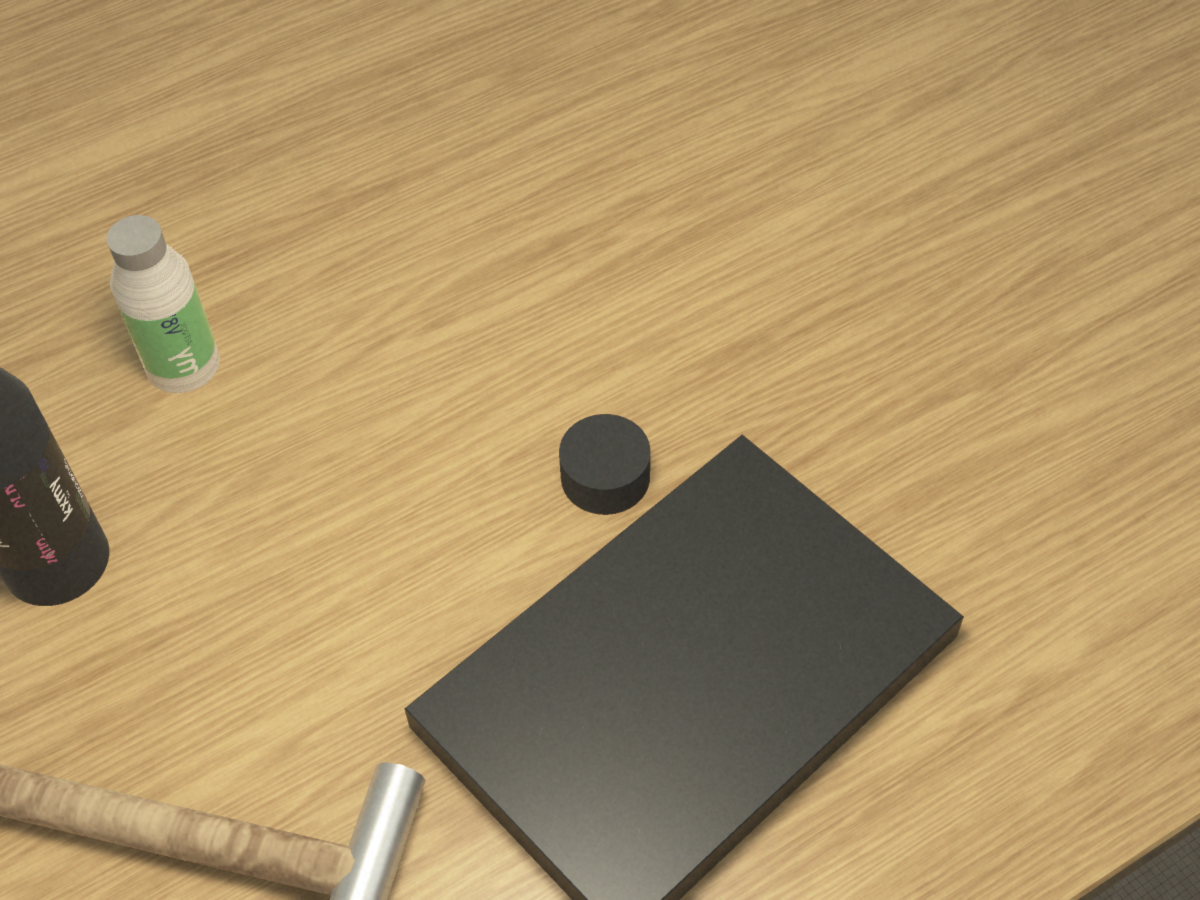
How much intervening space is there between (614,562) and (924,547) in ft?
0.582

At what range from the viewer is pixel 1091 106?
1.099 meters

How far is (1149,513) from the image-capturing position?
91.3cm

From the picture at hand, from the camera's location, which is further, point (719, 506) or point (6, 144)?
point (6, 144)

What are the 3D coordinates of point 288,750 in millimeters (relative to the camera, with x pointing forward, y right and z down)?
(841, -163, 157)

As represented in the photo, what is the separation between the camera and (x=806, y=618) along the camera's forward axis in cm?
85.1

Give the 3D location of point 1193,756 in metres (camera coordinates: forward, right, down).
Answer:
(0.830, 0.307, 0.158)

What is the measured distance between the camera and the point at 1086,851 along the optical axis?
0.802 metres

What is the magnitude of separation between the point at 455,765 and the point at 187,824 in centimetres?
13.4

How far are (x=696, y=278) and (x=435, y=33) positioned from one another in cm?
29.4

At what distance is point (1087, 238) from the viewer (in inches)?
40.60

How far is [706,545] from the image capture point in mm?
878

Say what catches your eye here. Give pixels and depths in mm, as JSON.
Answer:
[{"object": "box", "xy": [682, 680], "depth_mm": 832}, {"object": "cap", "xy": [605, 464], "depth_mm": 907}]

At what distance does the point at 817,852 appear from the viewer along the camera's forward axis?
0.805 meters

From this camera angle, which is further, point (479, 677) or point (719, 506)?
point (719, 506)

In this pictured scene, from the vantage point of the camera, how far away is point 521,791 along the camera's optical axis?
79.9cm

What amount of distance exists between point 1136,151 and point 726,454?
1.269 feet

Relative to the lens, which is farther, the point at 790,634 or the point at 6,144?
the point at 6,144
